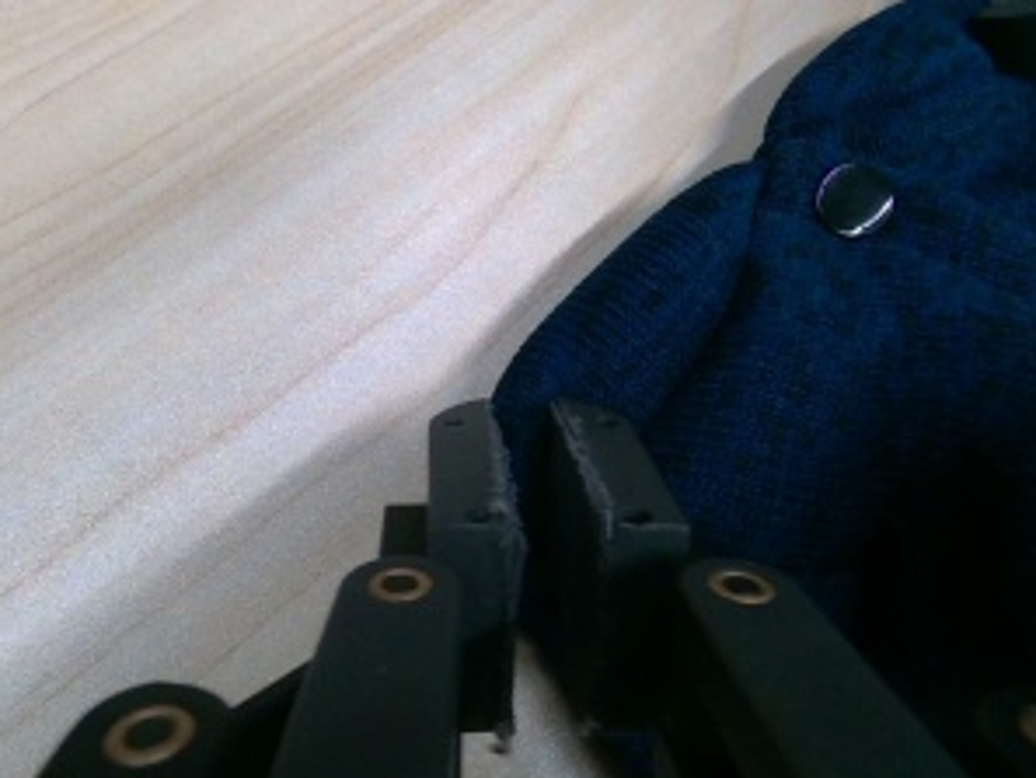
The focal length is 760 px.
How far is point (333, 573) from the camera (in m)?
0.109
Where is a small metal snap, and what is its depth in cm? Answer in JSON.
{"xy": [856, 200], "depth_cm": 10.4}
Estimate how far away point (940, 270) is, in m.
0.099
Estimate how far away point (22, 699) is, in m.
0.098
